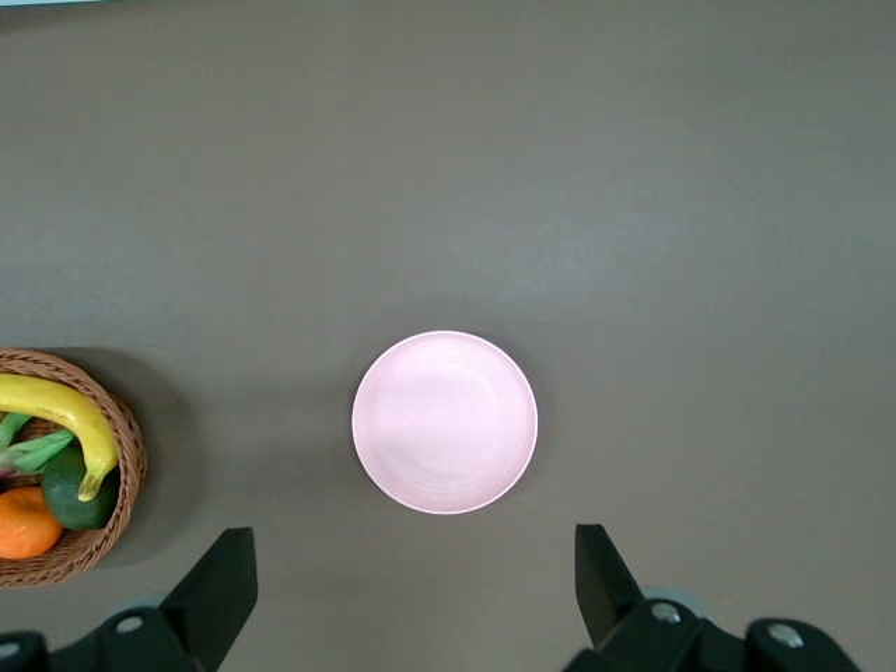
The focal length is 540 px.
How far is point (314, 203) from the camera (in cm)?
59.6
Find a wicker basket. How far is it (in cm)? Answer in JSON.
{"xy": [79, 549], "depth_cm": 55.8}
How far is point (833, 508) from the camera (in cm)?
59.8
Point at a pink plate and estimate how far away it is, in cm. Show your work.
Position in the image: (443, 416)
Endpoints: (353, 422), (536, 422)
Apparent size = 536 - 353 = 183 px
True size ≈ 19.7 cm
Depth = focal length · true size / apparent size = 540 · 19.7 / 183 = 58.1 cm
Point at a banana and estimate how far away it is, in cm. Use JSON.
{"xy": [38, 398], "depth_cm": 55.0}
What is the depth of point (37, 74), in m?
0.596
